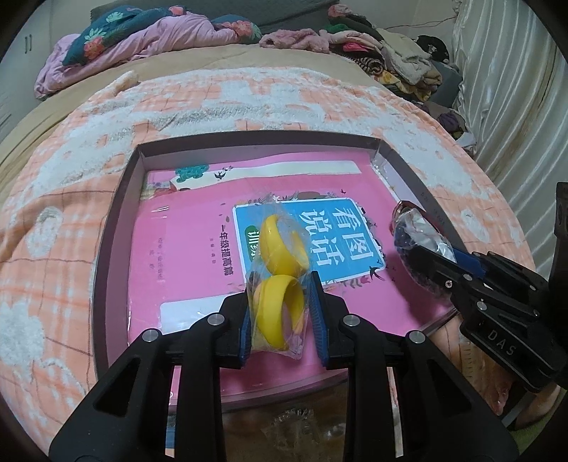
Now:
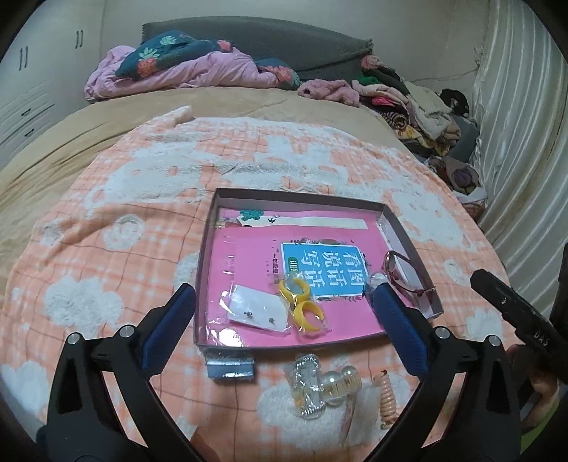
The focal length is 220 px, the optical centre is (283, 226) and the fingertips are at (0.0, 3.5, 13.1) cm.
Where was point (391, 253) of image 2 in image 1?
[403, 204]
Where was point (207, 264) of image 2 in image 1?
[124, 259]
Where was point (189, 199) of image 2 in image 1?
[112, 169]
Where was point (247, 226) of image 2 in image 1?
[185, 189]
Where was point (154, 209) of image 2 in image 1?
[69, 193]
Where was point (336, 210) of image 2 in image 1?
[313, 150]
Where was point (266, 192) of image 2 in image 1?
[208, 136]
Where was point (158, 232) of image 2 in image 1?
[74, 222]
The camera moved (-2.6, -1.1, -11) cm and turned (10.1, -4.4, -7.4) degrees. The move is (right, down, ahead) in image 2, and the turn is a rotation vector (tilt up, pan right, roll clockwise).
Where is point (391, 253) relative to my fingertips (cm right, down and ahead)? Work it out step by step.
Same point in image 1: (403, 204)
Lens distortion: large, but it mostly cancels out here
With the camera's turn undone = (403, 204) rotated by (-10.1, 4.4, 7.4) degrees = (426, 260)
Parallax in x = 426 - 391 = 35 px
Pixels from centre = 426 - 283 = 143 px
Depth = (focal length × move right - pixels from centre × move ahead) / parallax = (220 × (-2.6) - 143 × (-11)) / 35 = (-572 - (-1573)) / 35 = 1001 / 35 = 28.6 cm
Right of the camera ≈ 15.5 cm
Down from the camera ≈ 3.9 cm
Offset = (right, down, depth) - fingertips = (15.5, 3.9, 28.6) - (0.0, 3.5, 13.1) = (15.5, 0.4, 15.5) cm
Between the fingers? no
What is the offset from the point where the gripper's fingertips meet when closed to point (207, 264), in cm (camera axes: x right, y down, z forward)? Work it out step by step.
Same point in image 1: (124, 259)
Lens distortion: too large to triangulate
Depth by eye ≈ 25.1 cm
Right of the camera ≈ -9.1 cm
Down from the camera ≈ 4.6 cm
Offset = (right, down, depth) - fingertips = (-9.1, 4.6, 25.1) - (0.0, 3.5, 13.1) = (-9.1, 1.1, 12.0) cm
Between the fingers? no
